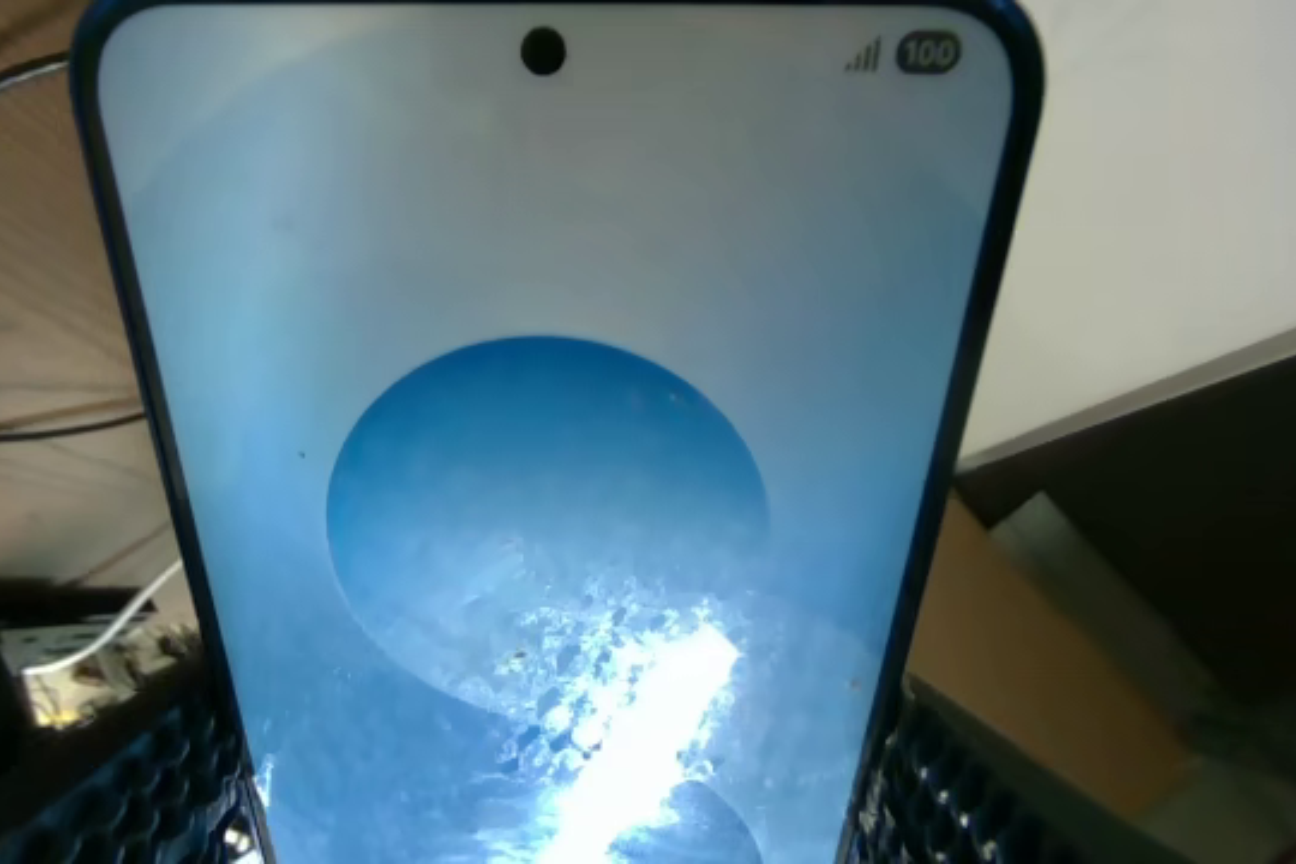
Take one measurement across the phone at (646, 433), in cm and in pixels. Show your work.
Actual size ≈ 7.5 cm
Endpoints: (154, 433), (958, 433)
Apparent size = 958 - 154 = 804 px
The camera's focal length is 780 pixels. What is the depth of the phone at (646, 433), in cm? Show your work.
Depth = focal length * actual size / apparent size = 780 * 7.5 / 804 = 7.3 cm
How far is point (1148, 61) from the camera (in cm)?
40.3
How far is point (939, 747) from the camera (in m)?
0.082
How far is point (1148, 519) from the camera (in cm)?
83.8
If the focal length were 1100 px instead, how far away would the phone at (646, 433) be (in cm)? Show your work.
Depth = focal length * actual size / apparent size = 1100 * 7.5 / 804 = 10.3 cm
